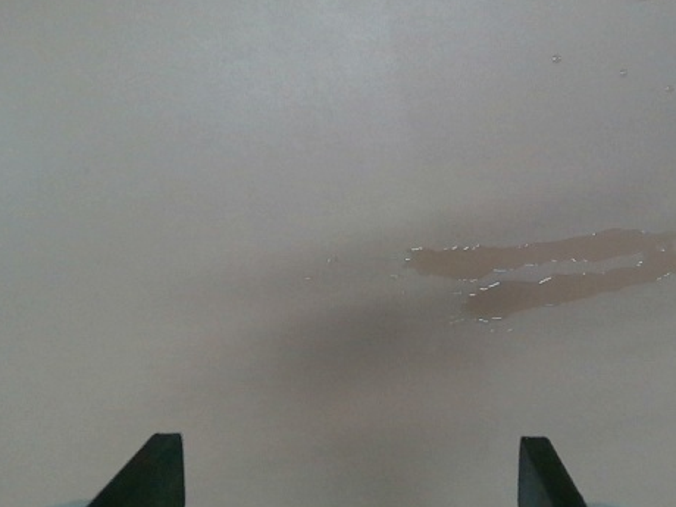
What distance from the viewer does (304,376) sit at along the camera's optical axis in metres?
0.612

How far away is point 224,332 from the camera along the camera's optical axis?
606mm

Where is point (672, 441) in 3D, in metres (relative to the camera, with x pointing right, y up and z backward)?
(0.372, -0.210, -0.606)

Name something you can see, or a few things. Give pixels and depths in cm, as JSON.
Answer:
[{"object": "wet stain", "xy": [560, 271], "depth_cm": 57.1}]

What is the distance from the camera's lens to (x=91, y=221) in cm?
58.7

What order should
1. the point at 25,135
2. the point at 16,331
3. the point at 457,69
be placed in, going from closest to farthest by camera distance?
the point at 457,69
the point at 25,135
the point at 16,331

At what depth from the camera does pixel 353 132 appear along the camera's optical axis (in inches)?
21.74

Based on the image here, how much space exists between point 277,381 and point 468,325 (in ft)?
0.689

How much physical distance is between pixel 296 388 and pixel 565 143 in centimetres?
37.5

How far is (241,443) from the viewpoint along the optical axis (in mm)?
633

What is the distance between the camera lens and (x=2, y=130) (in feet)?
1.874

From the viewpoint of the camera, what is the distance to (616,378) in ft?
1.946

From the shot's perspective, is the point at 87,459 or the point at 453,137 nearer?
the point at 453,137

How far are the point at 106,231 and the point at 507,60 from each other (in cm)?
42.9

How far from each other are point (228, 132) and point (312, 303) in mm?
189

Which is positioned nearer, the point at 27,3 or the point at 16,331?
the point at 27,3

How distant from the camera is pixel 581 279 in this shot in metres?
0.572

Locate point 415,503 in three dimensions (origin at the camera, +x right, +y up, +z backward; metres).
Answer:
(0.087, -0.280, -0.639)
